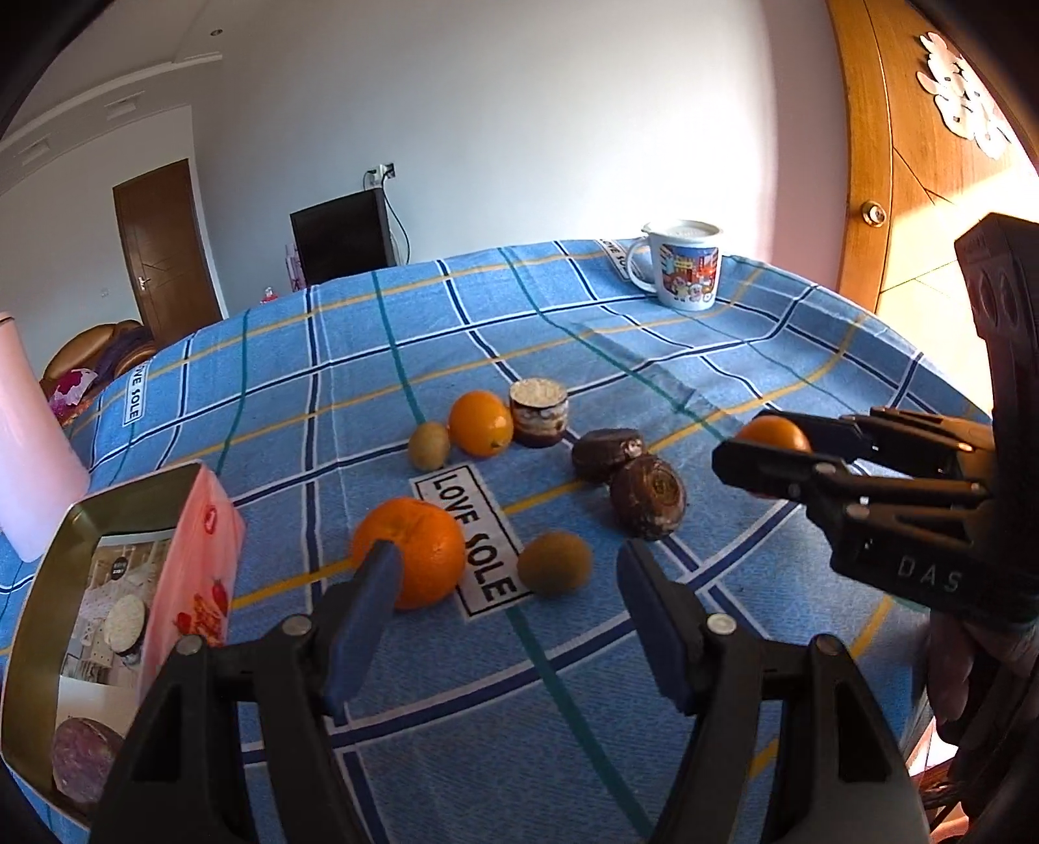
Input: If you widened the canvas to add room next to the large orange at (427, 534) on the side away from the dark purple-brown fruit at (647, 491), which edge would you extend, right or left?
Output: left
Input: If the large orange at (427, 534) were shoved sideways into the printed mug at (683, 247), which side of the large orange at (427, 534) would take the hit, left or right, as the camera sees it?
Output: right
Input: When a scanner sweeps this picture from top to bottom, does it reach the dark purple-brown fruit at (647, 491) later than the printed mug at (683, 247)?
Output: yes
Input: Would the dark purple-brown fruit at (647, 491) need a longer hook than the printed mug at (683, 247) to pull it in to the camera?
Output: no
